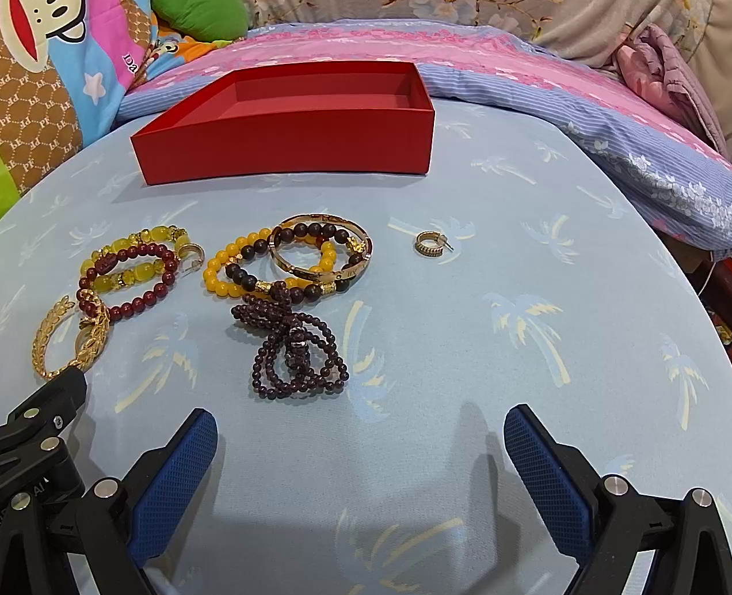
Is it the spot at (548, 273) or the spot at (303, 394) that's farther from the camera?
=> spot at (548, 273)
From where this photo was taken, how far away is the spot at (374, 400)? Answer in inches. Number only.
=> 5.3
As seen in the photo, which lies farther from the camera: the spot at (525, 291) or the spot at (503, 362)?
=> spot at (525, 291)
